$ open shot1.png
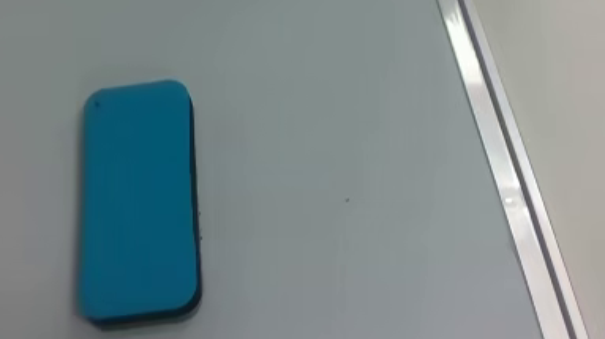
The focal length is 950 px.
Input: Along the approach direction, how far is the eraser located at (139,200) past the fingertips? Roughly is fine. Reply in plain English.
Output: 257 mm ahead.
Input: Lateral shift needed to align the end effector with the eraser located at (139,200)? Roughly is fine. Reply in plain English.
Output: About 51 mm to the left, I think.
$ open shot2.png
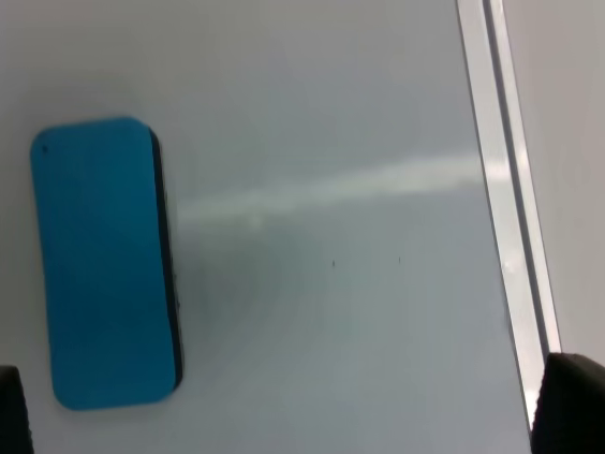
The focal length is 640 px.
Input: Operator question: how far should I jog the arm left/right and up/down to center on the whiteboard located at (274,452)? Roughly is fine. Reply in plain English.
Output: 1 mm to the left and 90 mm down.
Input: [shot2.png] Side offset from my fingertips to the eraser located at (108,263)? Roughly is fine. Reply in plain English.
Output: Roughly 67 mm to the left for the eraser located at (108,263).
